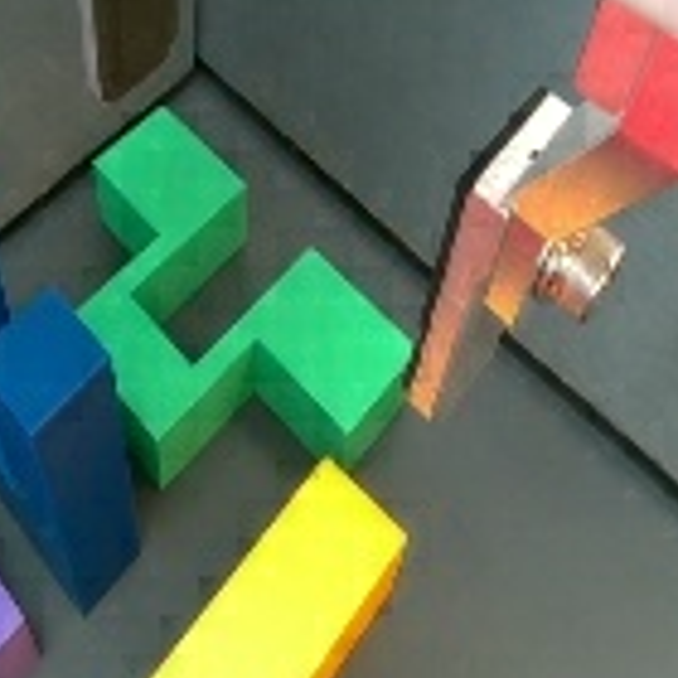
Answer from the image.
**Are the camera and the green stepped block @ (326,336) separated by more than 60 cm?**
No

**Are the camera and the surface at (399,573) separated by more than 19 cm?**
Yes

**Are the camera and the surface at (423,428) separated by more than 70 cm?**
No

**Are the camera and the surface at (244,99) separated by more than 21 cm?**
Yes

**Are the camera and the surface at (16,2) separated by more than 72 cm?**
No

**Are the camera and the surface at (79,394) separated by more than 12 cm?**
Yes

